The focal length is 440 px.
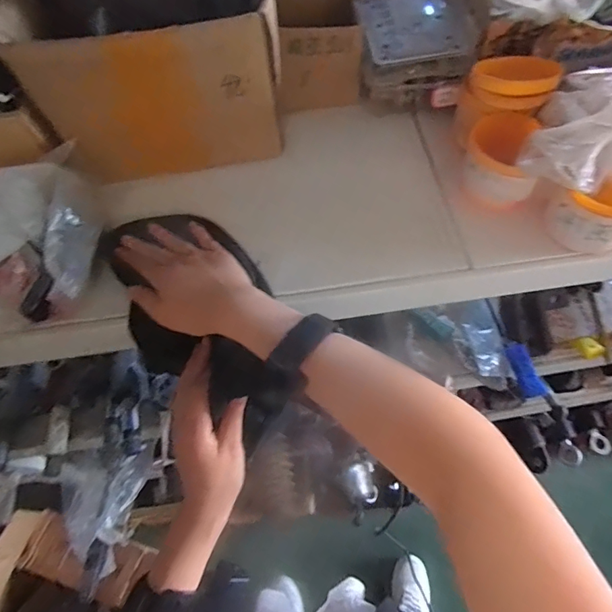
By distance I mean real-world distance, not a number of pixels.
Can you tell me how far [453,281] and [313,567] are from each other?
101.7 centimetres

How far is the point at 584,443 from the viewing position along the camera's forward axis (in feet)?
4.24

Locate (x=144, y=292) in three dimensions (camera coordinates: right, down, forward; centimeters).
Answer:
(-14.7, -1.4, 41.9)

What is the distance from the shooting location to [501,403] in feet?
3.41

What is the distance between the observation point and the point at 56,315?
0.42 metres

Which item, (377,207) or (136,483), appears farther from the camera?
(136,483)

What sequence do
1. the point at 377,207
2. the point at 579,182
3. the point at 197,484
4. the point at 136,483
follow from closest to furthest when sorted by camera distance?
the point at 579,182, the point at 197,484, the point at 377,207, the point at 136,483

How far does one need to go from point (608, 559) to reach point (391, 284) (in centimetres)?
135.3

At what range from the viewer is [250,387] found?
400 millimetres

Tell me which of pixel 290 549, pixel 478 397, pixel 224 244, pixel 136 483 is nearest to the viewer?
pixel 224 244

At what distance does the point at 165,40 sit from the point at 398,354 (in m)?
0.56

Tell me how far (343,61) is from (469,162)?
19.4cm

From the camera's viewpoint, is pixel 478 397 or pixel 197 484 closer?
pixel 197 484

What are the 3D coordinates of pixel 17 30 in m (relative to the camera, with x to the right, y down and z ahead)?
(-0.253, -0.244, 0.389)

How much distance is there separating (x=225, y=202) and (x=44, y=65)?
8.23 inches

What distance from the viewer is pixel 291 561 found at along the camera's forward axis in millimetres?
1192

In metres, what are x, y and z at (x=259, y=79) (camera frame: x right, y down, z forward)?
(-0.045, -0.220, 0.410)

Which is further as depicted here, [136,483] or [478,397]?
[478,397]

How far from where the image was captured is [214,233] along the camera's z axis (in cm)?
45.3

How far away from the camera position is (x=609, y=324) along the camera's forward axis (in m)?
0.73

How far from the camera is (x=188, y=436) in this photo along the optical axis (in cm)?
39.8

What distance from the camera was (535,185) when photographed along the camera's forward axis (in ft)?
1.30

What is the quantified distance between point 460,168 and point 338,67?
18.9 centimetres
